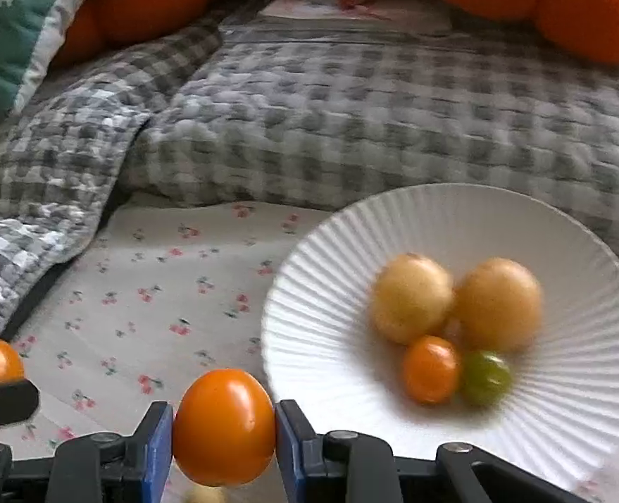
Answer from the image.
Which is farther out, pixel (277, 132) or pixel (106, 70)? Reply in plain English.

Looks like pixel (106, 70).

Which is farther out, pixel (405, 353) or pixel (489, 16)? Reply in plain English.

Looks like pixel (489, 16).

Which is farther out, pixel (446, 415) or pixel (124, 474)? Reply in plain English.

Looks like pixel (446, 415).

How far is pixel (405, 353) from pixel (106, 70)? Reply in plain English.

Around 15.6 in, point to point.

